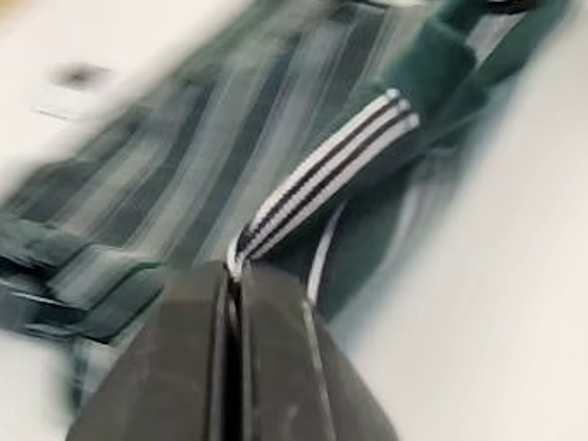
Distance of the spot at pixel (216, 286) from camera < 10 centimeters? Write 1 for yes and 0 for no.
1

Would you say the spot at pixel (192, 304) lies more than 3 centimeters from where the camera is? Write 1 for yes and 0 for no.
1

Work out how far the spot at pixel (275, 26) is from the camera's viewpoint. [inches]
12

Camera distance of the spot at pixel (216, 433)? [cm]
6

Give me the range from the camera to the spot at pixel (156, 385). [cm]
6

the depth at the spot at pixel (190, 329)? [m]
0.07

